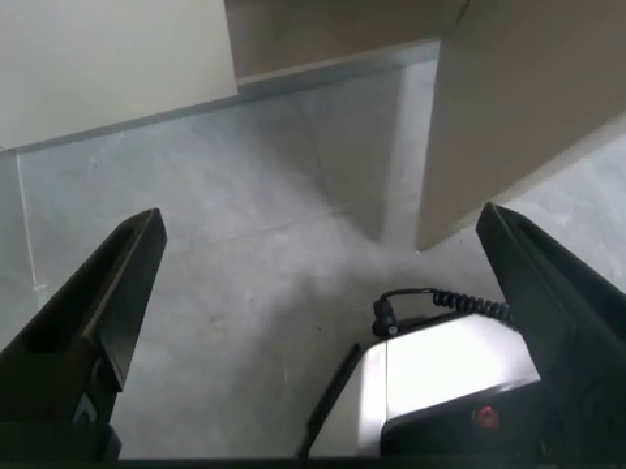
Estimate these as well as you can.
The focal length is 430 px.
**Question:** Determine whether point (411, 160) is positioned at a distance of less than 50 centimeters from the camera. Write 1 for yes and 0 for no.
**Answer:** 0

**Question:** Give me the direct distance from point (411, 160) to point (339, 63). (in centimeters)
**Answer:** 23.4

**Question:** Point (321, 124) is how far from the camera? (in centimeters)
**Answer:** 83.4

**Question:** Can you tell how far point (339, 63) is from the camera? (in centimeters)
**Answer:** 72.5

**Question:** Estimate the camera's range to point (412, 275). (in centimeters)
**Answer:** 78.1

**Question:** What depth would a depth sensor at the camera report for point (256, 203)? (in centimeters)
**Answer:** 78.6

**Question:** How far does point (279, 104) lie from the point of view of this shot? (in centimeters)
**Answer:** 83.0

